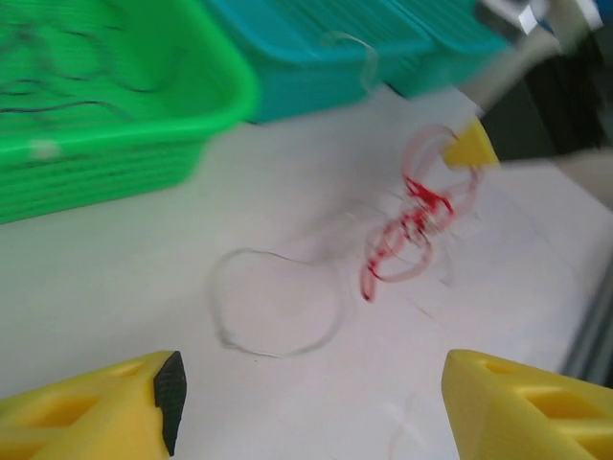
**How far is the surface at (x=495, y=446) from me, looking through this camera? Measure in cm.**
7.0cm.

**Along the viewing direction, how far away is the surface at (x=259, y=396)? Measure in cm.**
24.3cm.

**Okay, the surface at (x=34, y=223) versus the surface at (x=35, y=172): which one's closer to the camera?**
The surface at (x=35, y=172).

